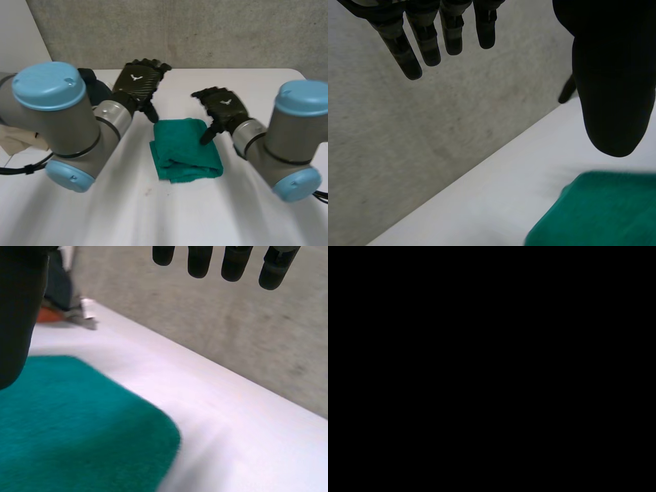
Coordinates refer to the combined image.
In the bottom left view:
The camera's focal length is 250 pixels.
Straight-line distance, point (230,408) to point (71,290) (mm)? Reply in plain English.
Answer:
Going straight from point (230,408) to point (71,290) covers 366 mm.
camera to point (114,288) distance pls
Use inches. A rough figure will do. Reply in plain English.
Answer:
Point (114,288) has a depth from the camera of 31 in.
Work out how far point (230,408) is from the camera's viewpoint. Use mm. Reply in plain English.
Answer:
The distance from the camera to point (230,408) is 427 mm.
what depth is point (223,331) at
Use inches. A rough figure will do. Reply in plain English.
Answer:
In this image, the depth of point (223,331) is roughly 26 in.
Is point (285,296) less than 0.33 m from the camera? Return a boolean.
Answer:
False
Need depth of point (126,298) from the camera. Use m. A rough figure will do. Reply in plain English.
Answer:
In this image, the depth of point (126,298) is roughly 0.78 m.
